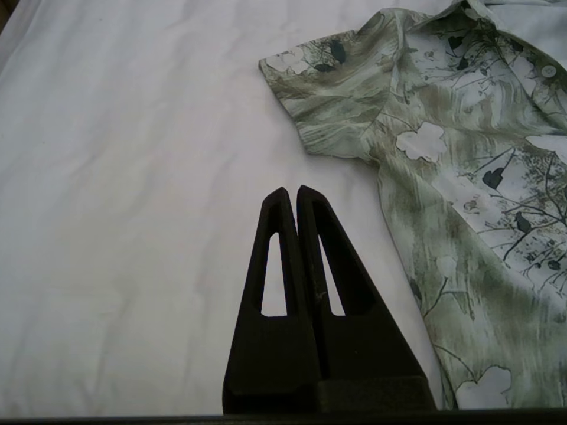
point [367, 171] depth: 36.0 cm
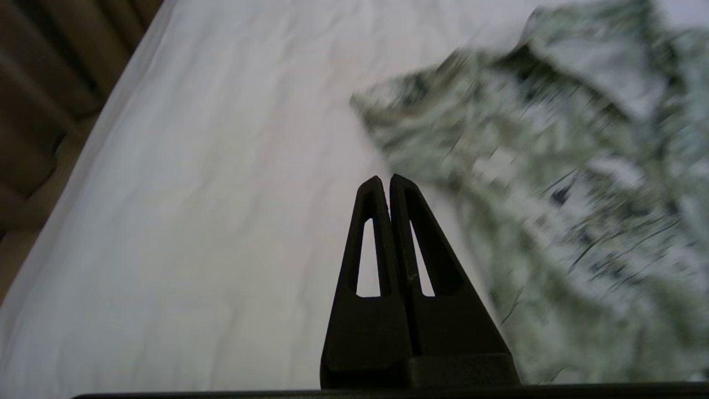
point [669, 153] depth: 37.7 cm
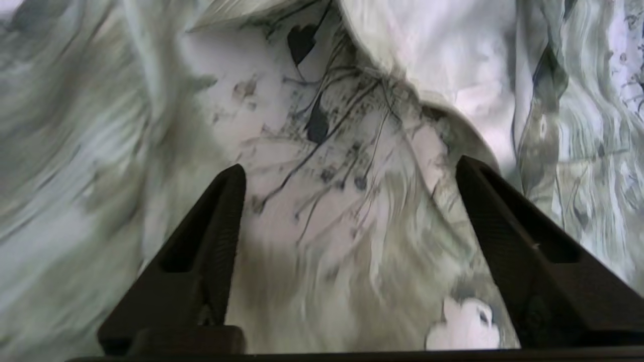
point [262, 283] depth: 15.7 cm
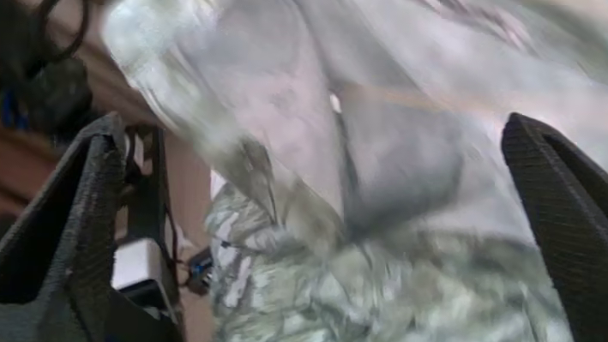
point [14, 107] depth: 56.0 cm
